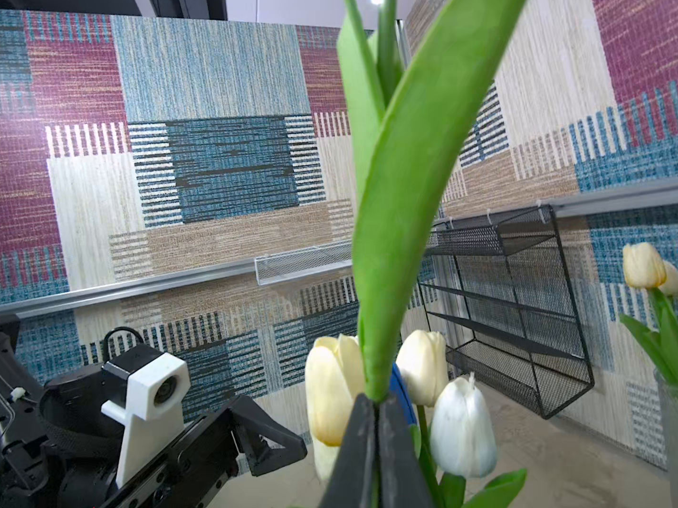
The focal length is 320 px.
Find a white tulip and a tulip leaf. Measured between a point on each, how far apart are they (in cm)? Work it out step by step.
White tulip: at (462, 435), depth ≈ 16.5 cm
Tulip leaf: at (493, 498), depth ≈ 15.8 cm
Difference in the image plane ≈ 2.8 cm
Depth difference = 16.5 − 15.8 = 0.7 cm
Distance = √(difference in the image plane² + depth difference²) = √(2.8² + 0.7²) = 2.9 cm
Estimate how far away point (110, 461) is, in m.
0.27
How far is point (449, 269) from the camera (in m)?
0.88
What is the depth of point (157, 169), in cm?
69.4
